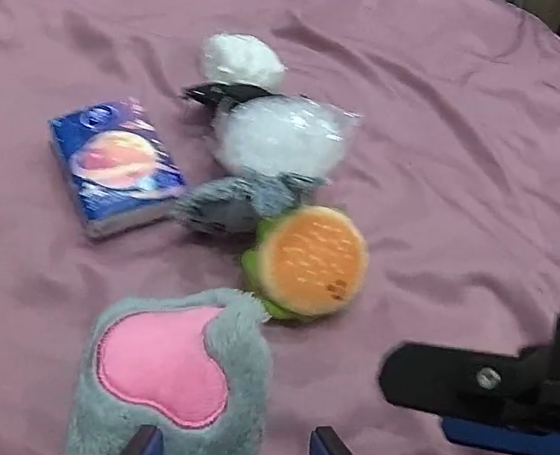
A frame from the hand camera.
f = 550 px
Q1. What's the distance from my viewpoint to the surface at (433, 66)? Tell me briefly.
A1. 40.9 cm.

Q2. What's the distance from my viewpoint to the surface at (181, 85)? Tell me briefly.
A2. 31.2 cm.

Q3. What's the distance from my viewpoint to the surface at (82, 314)? Tell me briefly.
A3. 22.4 cm.

Q4. What's the distance from my viewpoint to the surface at (209, 238)? Tell me briefly.
A4. 26.0 cm.

Q5. What's the distance from my viewpoint to the surface at (368, 4)? Tell me briefly.
A5. 43.0 cm.

Q6. What's the distance from my viewpoint to the surface at (205, 428)? Tell me briefly.
A6. 14.1 cm.

